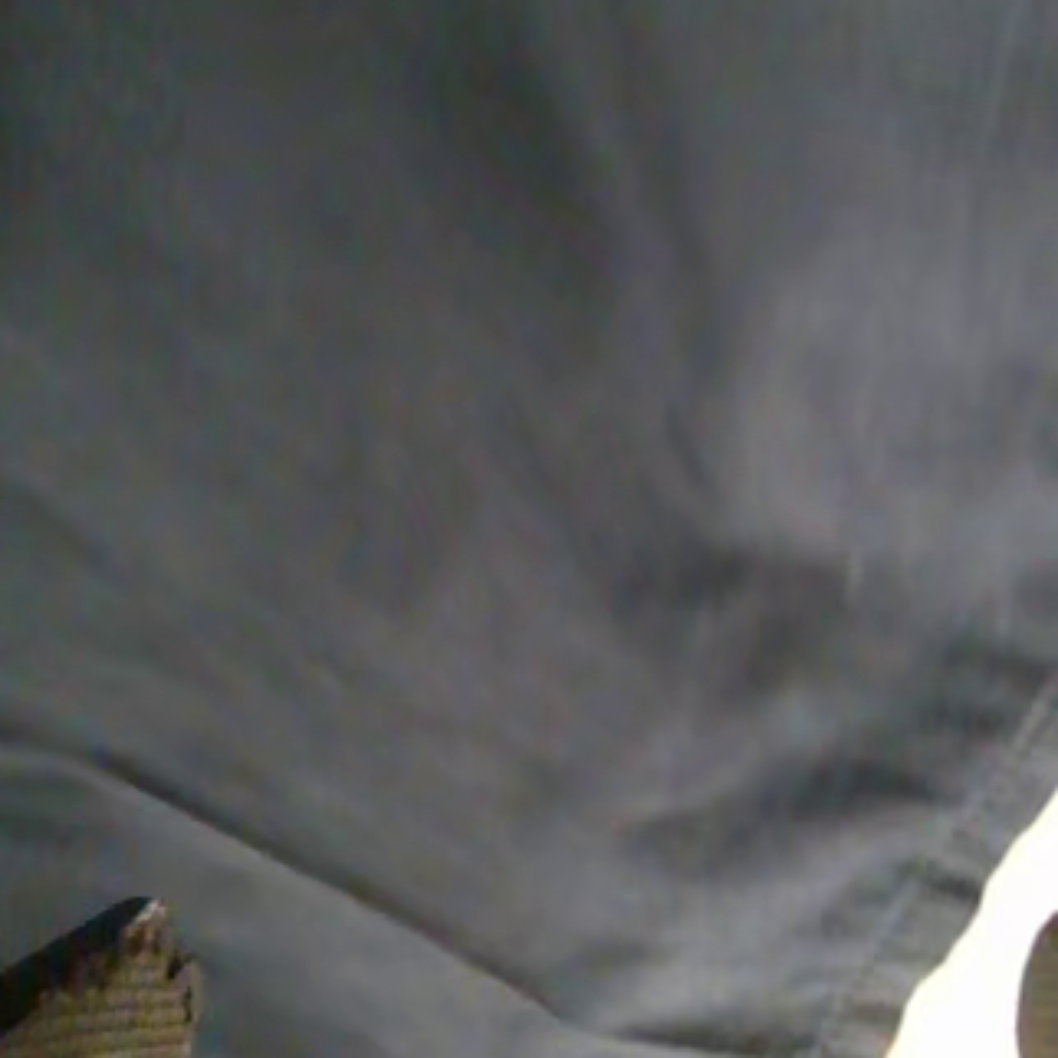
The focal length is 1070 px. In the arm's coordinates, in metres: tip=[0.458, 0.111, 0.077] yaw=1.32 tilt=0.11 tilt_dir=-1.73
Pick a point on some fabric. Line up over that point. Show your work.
Fabric: pixel (425, 471)
Where the gripper would land: (664, 560)
Error right in the image: about -0.039 m
Error up in the image: about 0.013 m
Image right, in the arm's axes = (cos(yaw), sin(yaw)) = (cos(1.32), sin(1.32)) = (0.248, 0.969)
Image up, in the arm's axes = (-sin(yaw), cos(yaw)) = (-0.969, 0.248)
Move = error right * image right + error up * image up = -0.039 * (0.248, 0.969) + 0.013 * (-0.969, 0.248) = (-0.022, -0.035) m
New position = tip + move = (0.458, 0.111) + (-0.022, -0.035) = (0.436, 0.076) m
Distance to move = sqrt((-0.022)^2 + (-0.035)^2) = 0.041 m
Lined up before the move (within 0.02 m)? 0.041 >= 0.02, so no
